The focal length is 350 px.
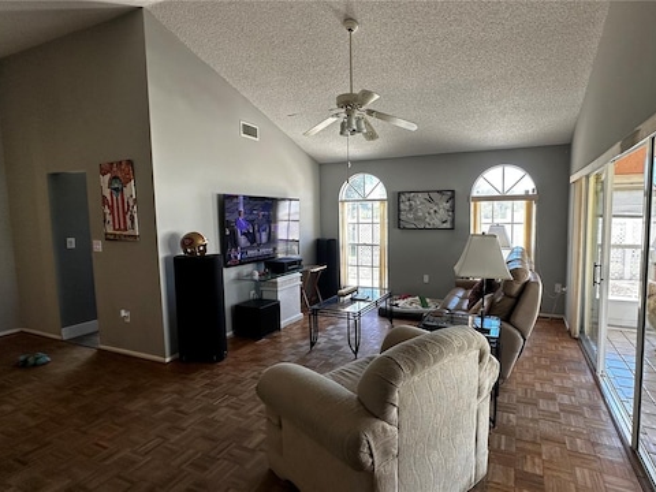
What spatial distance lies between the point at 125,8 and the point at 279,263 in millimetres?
2993

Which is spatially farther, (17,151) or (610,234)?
(17,151)

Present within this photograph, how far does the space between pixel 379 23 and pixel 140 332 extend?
3.73m

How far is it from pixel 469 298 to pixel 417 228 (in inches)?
84.4

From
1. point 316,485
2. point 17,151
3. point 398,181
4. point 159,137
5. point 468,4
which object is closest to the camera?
point 316,485

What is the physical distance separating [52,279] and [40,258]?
30 centimetres

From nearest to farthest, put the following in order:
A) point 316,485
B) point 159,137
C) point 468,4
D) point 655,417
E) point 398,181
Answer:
point 316,485 → point 655,417 → point 468,4 → point 159,137 → point 398,181

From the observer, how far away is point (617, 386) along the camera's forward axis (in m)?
2.62

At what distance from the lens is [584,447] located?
2.00 meters

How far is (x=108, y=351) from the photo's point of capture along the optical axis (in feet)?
13.5

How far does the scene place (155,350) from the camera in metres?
3.80

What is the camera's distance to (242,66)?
397 centimetres

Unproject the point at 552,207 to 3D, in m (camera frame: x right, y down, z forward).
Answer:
(3.19, -0.55, 4.66)

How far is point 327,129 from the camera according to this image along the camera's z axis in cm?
504

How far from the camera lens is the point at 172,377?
338 cm

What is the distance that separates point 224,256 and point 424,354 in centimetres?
337

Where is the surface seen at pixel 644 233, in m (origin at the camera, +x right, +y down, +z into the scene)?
(1.80, -0.07, 1.81)

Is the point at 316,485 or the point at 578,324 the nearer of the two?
the point at 316,485

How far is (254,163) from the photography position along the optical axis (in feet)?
15.9

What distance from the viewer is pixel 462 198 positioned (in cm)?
530

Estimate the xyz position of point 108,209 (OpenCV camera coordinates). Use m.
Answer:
(-2.18, -0.37, 3.90)

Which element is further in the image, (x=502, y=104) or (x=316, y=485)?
(x=502, y=104)

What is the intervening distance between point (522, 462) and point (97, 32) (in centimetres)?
502
